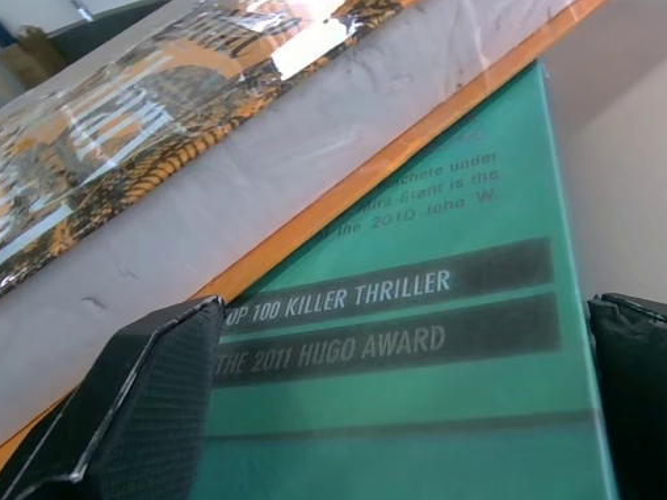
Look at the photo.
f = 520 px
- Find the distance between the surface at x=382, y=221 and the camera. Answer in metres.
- Approximately 0.117m.
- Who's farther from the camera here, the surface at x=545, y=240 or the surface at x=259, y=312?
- The surface at x=259, y=312.
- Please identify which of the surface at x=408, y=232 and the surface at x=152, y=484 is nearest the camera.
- The surface at x=152, y=484.
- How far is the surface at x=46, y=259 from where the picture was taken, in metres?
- Approximately 0.101m.
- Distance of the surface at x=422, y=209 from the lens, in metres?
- Approximately 0.113m.
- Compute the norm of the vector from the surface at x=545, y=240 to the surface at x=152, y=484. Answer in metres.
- Approximately 0.073m.
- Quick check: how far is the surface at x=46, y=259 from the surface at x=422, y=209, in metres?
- Approximately 0.076m.
